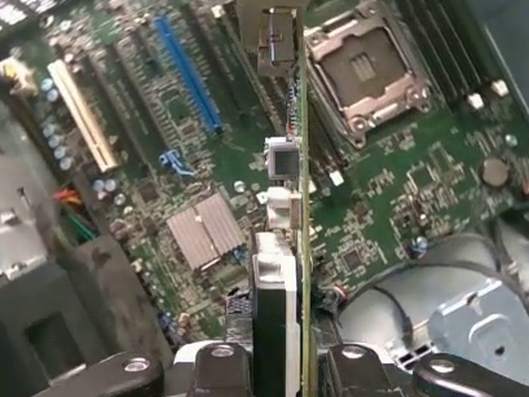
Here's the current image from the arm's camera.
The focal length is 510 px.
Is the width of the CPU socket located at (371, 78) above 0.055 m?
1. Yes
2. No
1. Yes

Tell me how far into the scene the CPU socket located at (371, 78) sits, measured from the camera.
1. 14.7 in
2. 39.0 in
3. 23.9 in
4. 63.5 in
1. 14.7 in

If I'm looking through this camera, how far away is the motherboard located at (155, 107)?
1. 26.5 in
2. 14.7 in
2. 14.7 in

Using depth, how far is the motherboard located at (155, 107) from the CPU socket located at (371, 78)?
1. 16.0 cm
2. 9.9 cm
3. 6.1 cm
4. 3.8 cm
1. 16.0 cm

